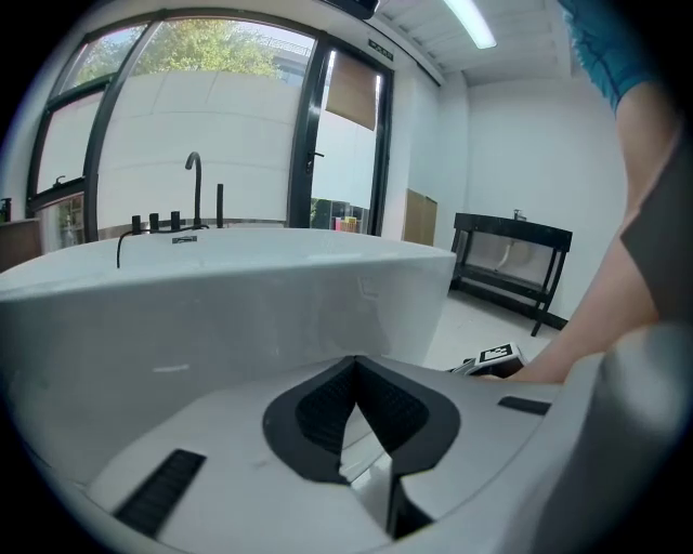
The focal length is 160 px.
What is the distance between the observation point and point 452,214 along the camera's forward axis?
167.6 cm

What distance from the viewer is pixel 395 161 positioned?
150.2cm

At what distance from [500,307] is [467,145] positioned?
1.867 metres

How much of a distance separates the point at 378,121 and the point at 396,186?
2.616 ft

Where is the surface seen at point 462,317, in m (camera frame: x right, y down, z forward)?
(0.953, 0.378, 1.208)

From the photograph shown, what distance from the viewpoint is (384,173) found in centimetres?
160.7

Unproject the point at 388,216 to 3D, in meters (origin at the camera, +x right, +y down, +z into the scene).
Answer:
(0.406, -0.608, 1.691)

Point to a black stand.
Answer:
(510,254)

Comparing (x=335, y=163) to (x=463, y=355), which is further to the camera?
(x=335, y=163)

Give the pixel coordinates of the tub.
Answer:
(217,303)

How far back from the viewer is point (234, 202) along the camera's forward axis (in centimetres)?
100.8

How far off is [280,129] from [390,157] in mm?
1134

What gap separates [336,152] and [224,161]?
3.067 ft

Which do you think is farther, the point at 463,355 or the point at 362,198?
the point at 362,198

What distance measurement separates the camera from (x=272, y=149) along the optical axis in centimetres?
102.5

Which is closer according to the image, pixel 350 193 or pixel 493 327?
pixel 493 327

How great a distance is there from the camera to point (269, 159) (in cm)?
104.1

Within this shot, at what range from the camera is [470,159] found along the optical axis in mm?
1462

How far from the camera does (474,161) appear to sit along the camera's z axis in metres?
1.453
